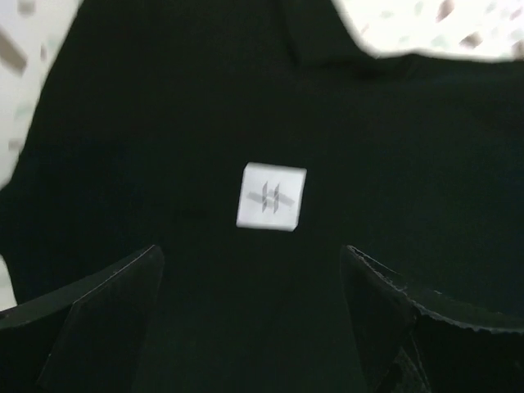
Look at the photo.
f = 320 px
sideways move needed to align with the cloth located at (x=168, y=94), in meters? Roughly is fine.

0.06 meters left

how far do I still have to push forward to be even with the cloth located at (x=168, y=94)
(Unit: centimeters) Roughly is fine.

14 centimeters

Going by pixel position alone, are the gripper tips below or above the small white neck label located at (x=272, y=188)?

below

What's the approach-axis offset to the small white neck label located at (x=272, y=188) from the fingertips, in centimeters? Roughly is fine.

10 centimeters

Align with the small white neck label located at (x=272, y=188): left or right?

right

